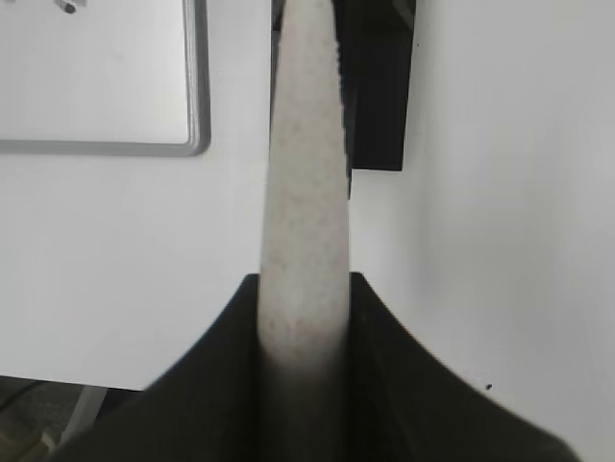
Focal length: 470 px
Q1. What's the distance from my viewpoint to the black stand at column 380, row 87 in m? Use a full sentence.
A1. The black stand at column 380, row 87 lies at roughly 0.259 meters from the camera.

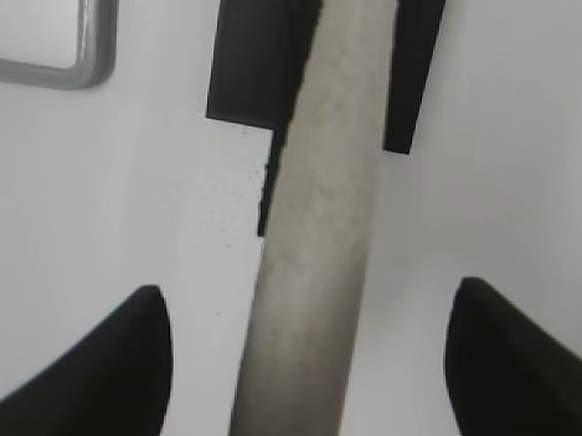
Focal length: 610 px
Q2. What's the distance from my viewpoint to the point at column 226, row 140 in m? Use a full sentence.
A2. The point at column 226, row 140 lies at roughly 0.232 meters from the camera.

